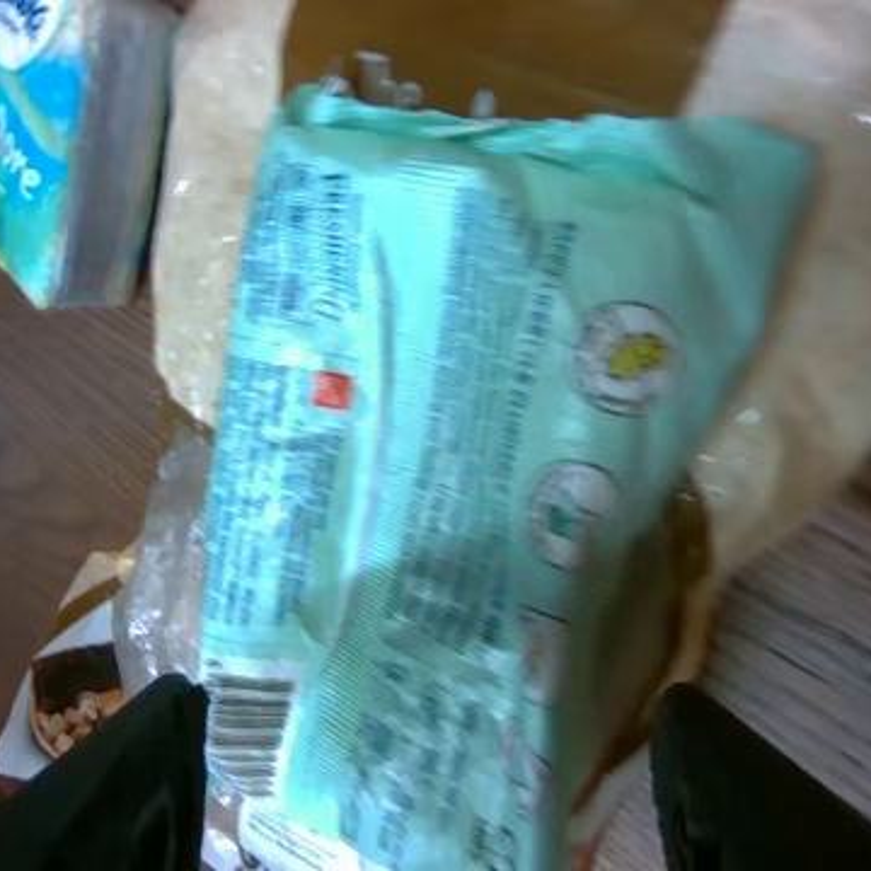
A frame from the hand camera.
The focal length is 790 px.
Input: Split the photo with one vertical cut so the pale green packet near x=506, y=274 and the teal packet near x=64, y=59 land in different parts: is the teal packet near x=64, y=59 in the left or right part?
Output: left
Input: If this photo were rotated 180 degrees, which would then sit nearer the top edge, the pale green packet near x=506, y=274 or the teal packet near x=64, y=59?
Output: the pale green packet
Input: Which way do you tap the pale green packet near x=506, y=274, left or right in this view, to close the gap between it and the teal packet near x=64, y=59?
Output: left
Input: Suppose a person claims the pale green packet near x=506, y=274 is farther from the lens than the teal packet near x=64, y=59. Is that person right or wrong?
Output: wrong
